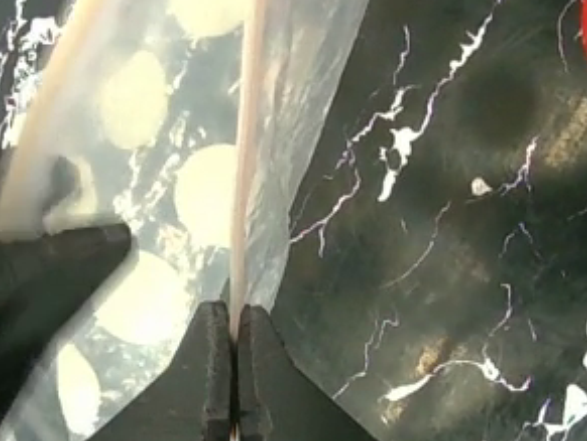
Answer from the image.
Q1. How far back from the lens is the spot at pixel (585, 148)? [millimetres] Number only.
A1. 234

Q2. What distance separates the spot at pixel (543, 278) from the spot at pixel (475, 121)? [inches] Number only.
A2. 2

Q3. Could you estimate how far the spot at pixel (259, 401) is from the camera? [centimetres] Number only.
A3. 10

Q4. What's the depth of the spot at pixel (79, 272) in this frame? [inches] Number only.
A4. 6

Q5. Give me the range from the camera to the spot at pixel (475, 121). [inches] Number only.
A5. 10

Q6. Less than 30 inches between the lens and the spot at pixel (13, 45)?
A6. yes

